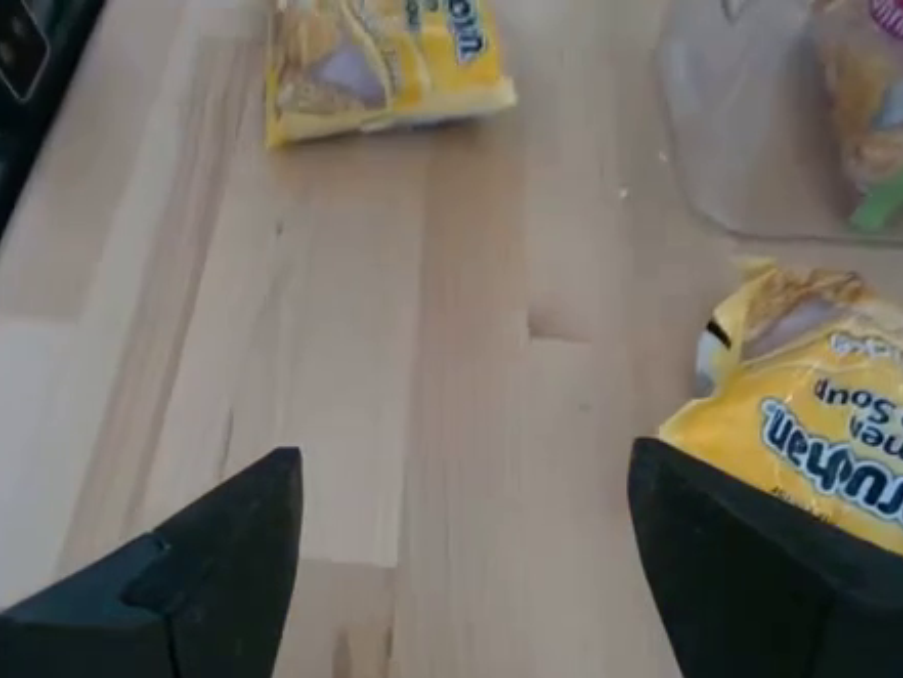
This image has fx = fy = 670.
fingertips to the crinkly yellow Maruchan ramen packet seen at [863, 412], forward component along the tool axis only?

0.090 metres

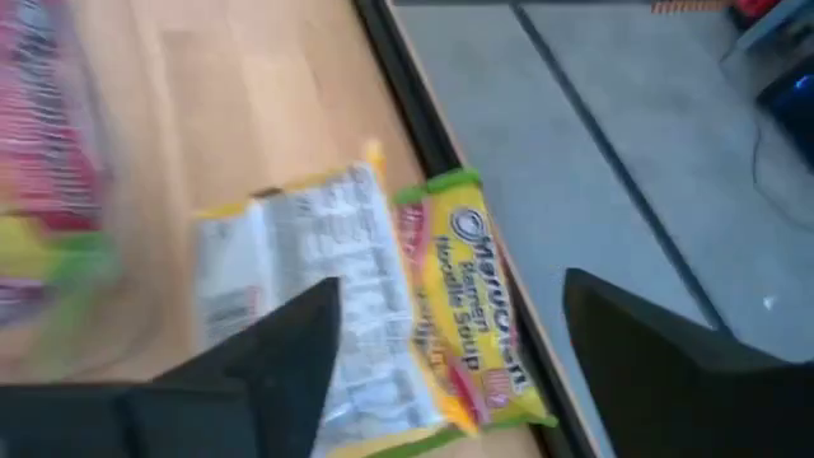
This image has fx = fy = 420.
fingertips to the crinkly yellow Maruchan ramen packet seen at [445, 229], forward component along the tool axis only?

0.109 metres

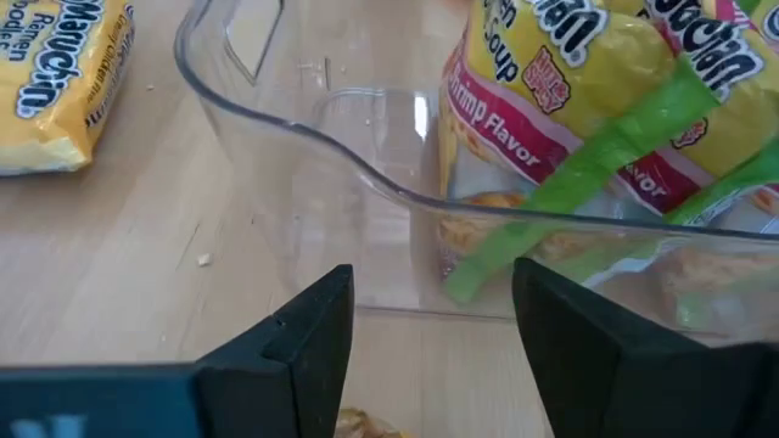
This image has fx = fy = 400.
fingertips to the crinkly yellow Maruchan ramen packet seen at [66, 37], forward component along the tool axis only?

0.112 metres

